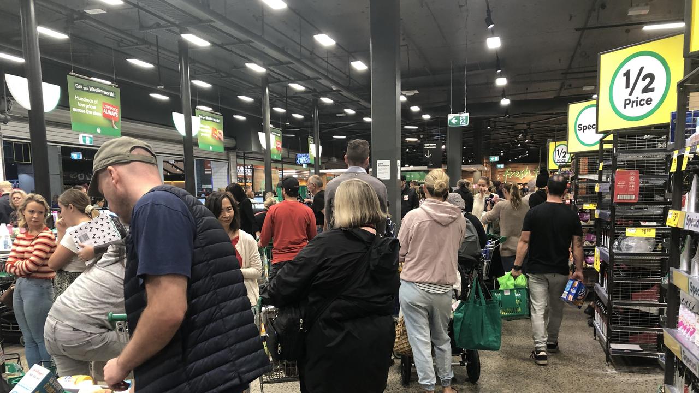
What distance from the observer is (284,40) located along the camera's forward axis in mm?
11078

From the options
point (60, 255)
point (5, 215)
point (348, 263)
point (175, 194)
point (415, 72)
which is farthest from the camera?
point (415, 72)

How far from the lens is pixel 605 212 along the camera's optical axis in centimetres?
407

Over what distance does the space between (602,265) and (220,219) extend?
4106 mm

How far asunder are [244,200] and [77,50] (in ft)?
29.5

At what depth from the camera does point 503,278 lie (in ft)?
14.0

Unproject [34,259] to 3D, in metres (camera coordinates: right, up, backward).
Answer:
(-2.78, -0.56, -3.35)

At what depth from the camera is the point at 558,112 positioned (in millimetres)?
18031

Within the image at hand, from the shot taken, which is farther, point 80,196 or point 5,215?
point 5,215

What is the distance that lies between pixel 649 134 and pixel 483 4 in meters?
5.71

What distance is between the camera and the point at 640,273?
3.76m

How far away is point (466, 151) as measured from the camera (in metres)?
38.4

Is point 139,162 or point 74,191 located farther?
point 74,191

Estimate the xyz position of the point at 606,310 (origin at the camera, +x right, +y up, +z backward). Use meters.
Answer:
(2.58, -1.14, -3.81)

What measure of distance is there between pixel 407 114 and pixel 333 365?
1821 centimetres

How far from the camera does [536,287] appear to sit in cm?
392

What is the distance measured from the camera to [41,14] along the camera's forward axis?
8.60 metres

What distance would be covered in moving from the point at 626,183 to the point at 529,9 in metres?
6.74

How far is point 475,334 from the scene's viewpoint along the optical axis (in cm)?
309

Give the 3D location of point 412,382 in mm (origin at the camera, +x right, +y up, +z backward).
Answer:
(580, -1724, -3529)

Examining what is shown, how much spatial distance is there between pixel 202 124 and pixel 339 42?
15.4ft

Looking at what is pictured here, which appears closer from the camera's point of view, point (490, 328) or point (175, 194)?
point (175, 194)

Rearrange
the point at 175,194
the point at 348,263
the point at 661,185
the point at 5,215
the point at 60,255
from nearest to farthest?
the point at 175,194 → the point at 348,263 → the point at 60,255 → the point at 661,185 → the point at 5,215
